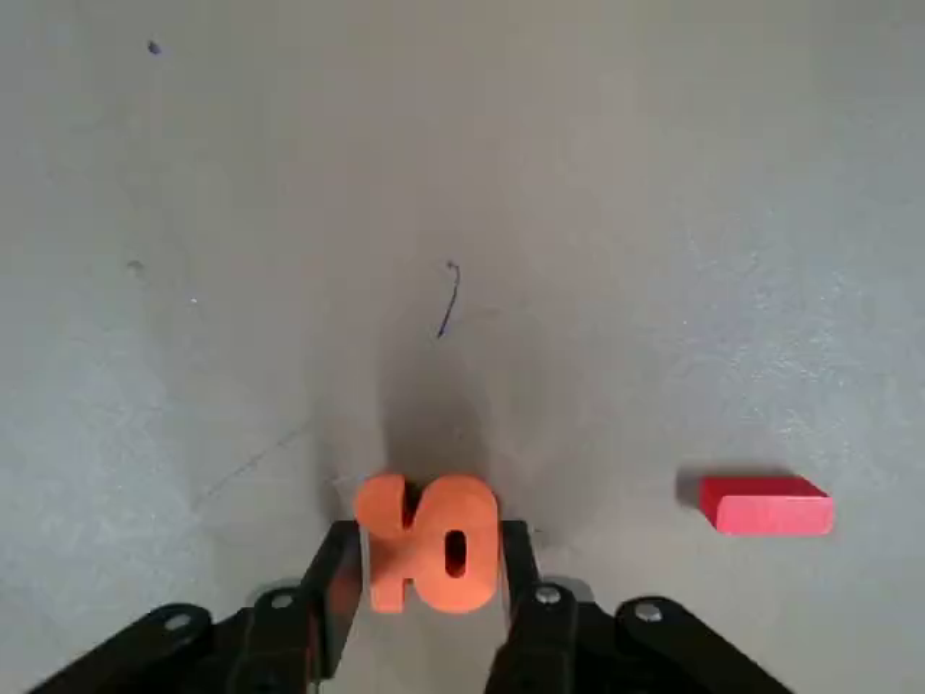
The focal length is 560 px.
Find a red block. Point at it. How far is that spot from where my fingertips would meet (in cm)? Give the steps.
Where the fingertips would meet: pixel (433, 545), depth ~ 15.6 cm
Red block: pixel (740, 505), depth ~ 15.2 cm
Ahead = object depth - fingertip depth = 15.2 - 15.6 = -0.4 cm
Right of the fingertips ~ 8.4 cm
Down from the fingertips ~ -1.2 cm
Distance = sqrt(ahead**2 + right**2 + down**2) = sqrt((-0.4)**2 + 8.4**2 + (-1.2)**2) = 8.5 cm
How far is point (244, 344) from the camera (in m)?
0.156
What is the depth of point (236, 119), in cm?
14.4
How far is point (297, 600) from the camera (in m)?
0.108
